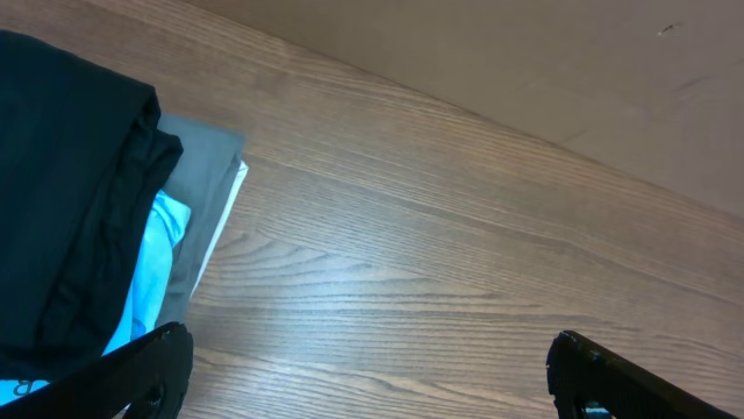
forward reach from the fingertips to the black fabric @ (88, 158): 15.3 centimeters
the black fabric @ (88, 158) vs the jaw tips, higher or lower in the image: Higher
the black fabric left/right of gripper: Left
